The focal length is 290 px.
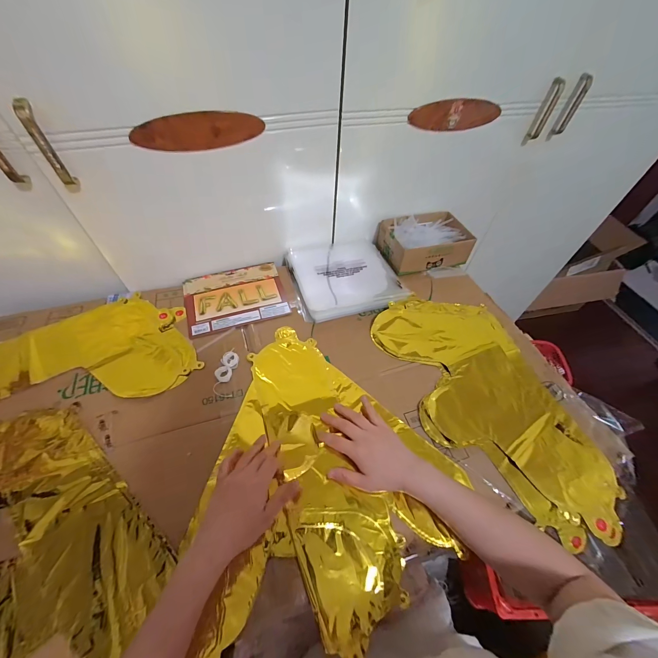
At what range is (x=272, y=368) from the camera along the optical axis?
502 millimetres

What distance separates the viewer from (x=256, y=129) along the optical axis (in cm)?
47.4

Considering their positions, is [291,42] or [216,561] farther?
[291,42]

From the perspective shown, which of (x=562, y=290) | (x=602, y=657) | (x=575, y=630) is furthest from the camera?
(x=562, y=290)

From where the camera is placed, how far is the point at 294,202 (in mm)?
644

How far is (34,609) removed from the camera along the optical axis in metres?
0.32

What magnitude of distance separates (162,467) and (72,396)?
0.21 metres

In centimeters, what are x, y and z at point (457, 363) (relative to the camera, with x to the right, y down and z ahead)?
(23.4, 6.4, 53.2)

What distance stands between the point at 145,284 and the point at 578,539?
87.1 cm

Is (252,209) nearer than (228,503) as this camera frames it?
No

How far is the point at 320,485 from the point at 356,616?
0.14m

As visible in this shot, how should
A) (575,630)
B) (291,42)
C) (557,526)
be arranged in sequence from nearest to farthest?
(575,630) < (557,526) < (291,42)

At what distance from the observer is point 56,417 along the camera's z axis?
0.45m

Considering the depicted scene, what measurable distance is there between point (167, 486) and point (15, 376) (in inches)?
13.67

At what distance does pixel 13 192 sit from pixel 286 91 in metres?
0.53

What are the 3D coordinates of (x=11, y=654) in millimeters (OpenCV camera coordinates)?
(-331, 339, 303)

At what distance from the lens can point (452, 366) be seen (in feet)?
1.73

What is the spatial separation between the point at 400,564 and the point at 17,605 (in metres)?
0.43

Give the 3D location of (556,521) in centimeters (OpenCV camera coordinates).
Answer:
(32.2, 27.2, 41.3)

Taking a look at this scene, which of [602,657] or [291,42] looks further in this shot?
[291,42]

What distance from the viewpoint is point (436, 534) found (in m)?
0.38

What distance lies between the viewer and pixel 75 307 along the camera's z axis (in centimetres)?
57.9

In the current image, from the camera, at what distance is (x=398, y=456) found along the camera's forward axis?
1.334 ft
